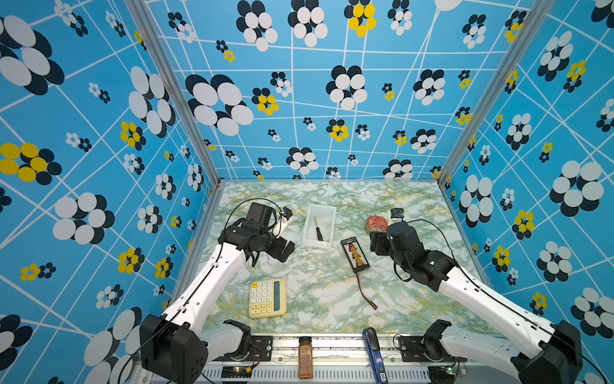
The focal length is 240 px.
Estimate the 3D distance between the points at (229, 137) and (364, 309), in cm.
91.1
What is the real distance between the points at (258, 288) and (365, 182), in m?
0.725
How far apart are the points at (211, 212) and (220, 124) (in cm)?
41.0
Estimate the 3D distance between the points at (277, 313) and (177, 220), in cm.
53.8
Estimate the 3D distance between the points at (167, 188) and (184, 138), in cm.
24.5
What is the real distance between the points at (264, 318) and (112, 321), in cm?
42.2
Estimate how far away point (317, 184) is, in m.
1.219
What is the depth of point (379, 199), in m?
1.151
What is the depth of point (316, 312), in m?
0.823
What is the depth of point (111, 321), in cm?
64.6
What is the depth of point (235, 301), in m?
0.848
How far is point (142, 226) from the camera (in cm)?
75.7
